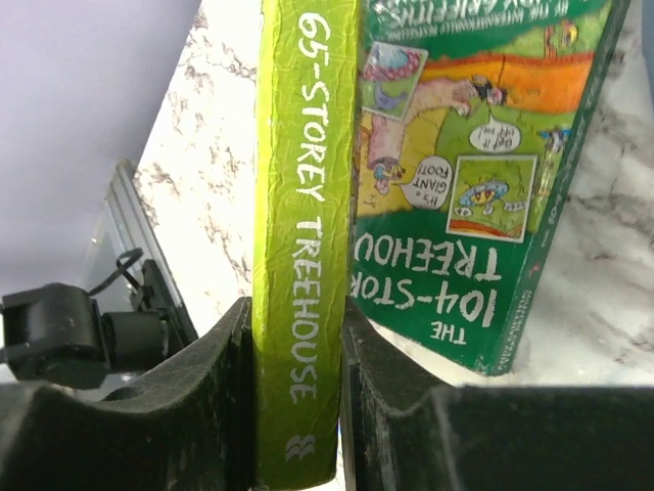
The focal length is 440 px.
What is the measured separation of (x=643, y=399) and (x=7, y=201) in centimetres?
71.0

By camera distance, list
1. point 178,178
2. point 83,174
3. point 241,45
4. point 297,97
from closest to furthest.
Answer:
point 297,97 → point 241,45 → point 178,178 → point 83,174

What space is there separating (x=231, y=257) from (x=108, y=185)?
0.34 metres

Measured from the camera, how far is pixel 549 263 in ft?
0.69

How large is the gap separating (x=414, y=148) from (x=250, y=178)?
190 mm

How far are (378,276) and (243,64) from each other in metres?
0.27

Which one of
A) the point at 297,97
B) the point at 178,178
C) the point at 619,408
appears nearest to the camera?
the point at 619,408

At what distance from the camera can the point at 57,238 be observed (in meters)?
0.65

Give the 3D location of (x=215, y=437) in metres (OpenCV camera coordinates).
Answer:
(-0.019, 0.033, 0.075)

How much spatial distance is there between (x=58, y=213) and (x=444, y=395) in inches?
28.12

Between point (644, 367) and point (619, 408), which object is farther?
point (644, 367)

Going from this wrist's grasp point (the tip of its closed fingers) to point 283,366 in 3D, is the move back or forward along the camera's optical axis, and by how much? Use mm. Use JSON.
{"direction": "back", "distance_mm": 41}

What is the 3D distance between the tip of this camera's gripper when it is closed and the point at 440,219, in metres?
0.11

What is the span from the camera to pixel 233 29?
0.43 metres

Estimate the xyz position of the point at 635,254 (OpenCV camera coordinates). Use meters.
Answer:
(0.128, 0.004, 0.186)

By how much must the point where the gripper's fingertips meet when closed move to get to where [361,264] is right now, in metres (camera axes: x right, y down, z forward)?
(0.029, -0.009, 0.106)

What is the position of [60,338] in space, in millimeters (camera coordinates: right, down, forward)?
(-223, 78, 362)

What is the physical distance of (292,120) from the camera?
105mm

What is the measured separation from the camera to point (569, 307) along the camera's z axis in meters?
0.20

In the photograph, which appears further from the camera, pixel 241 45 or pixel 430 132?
pixel 241 45

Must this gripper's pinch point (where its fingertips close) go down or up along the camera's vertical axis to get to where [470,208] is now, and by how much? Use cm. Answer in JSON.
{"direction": "up", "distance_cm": 3.8}

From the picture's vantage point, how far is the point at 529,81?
7.83 inches

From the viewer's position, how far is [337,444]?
111 millimetres

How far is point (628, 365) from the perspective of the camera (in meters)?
0.18

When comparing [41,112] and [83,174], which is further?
[83,174]

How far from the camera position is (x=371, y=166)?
0.839 feet

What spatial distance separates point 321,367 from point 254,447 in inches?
1.00
